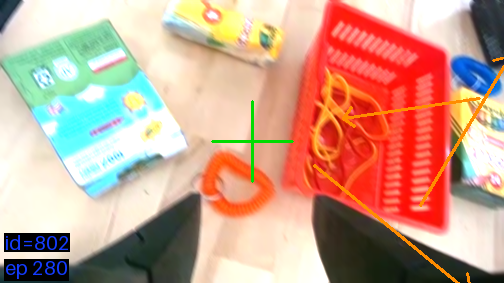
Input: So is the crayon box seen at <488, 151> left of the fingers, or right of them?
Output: With respect to the fingers, the crayon box seen at <488, 151> is located on the right.
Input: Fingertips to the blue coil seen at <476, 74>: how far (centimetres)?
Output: Measured at the fingertips, my distance to the blue coil seen at <476, 74> is 34.4 cm.
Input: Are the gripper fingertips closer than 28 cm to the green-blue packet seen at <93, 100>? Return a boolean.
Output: true
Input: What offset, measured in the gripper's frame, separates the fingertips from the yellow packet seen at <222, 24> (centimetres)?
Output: The end effector reaches the yellow packet seen at <222, 24> with its fingertips after moving 1.9 cm left, 6.6 cm up and 16.2 cm forward.
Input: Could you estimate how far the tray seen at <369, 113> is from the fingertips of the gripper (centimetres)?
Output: The tray seen at <369, 113> sits 21.0 cm from the gripper's fingertips.
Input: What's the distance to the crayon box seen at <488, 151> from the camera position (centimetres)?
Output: The camera is separated from the crayon box seen at <488, 151> by 27.4 cm.
